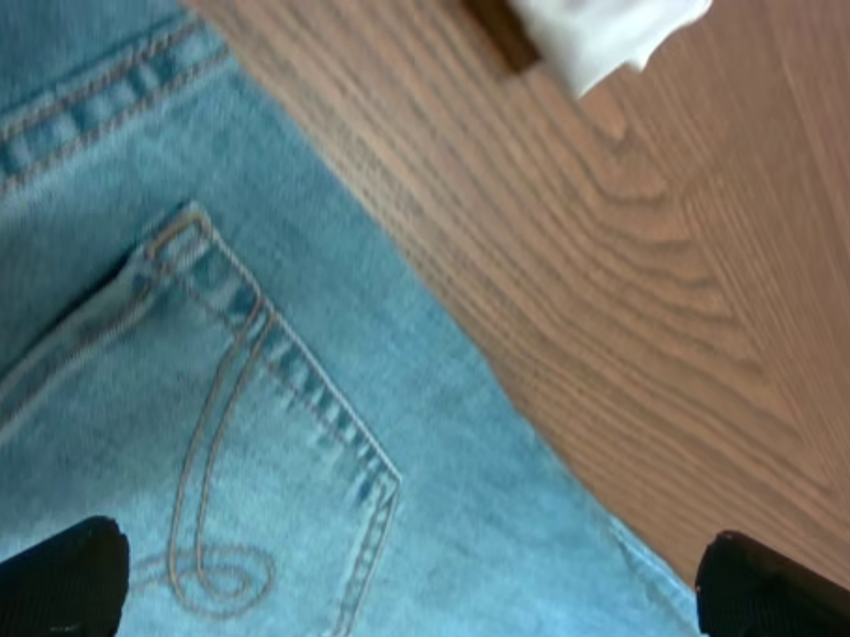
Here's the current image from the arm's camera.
From this vantage point, how far off is the back pocket? Report lengths in centimetres.
Answer:
~16.5 centimeters.
left/right distance from the fingertips to the back pocket
Report lengths in centimetres.
Answer:
6.6 centimeters left.
Give the lateral move that would center the gripper on the denim at x=139, y=339. Report lengths in centimetres.
Answer:
6.9 centimeters left.
In the gripper's own coordinates, how far up or down is the denim at x=139, y=339 from its approach axis? Report lengths in centimetres.
Answer:
0.5 centimeters up.
I need the approach-axis distance from the fingertips to the denim at x=139, y=339. Report lengths in centimetres.
Answer:
~6.6 centimeters.
